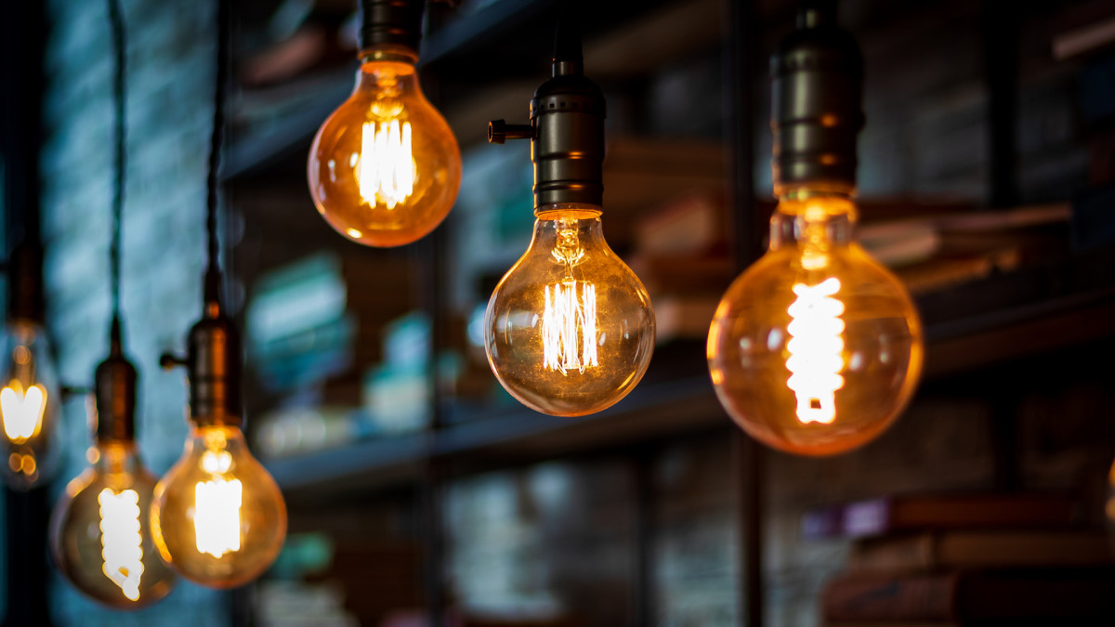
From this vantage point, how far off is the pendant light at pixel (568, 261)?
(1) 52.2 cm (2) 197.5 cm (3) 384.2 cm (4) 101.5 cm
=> 4
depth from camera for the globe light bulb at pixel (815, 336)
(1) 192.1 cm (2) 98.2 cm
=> 2
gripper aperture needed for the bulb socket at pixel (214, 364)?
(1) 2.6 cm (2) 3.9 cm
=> 2
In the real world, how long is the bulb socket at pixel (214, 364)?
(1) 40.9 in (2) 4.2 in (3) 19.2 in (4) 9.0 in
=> 2
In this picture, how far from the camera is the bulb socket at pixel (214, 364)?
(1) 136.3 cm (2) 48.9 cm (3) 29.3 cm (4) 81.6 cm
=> 1
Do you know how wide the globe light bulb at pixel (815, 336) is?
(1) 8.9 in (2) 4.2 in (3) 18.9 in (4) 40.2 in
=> 2
